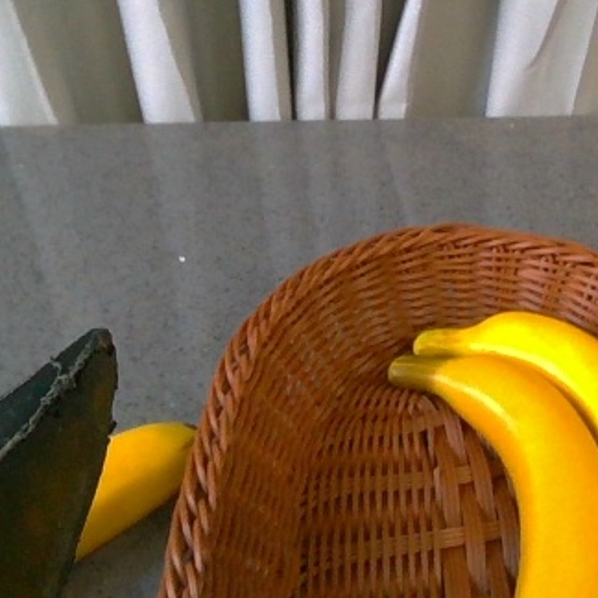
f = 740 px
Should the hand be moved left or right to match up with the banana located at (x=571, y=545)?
right
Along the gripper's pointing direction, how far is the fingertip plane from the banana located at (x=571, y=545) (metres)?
0.090 metres
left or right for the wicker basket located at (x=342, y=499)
left
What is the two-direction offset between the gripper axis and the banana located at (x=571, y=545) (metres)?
right 0.069 metres, down 0.176 metres
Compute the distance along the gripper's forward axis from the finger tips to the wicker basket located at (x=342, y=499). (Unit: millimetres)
144 millimetres
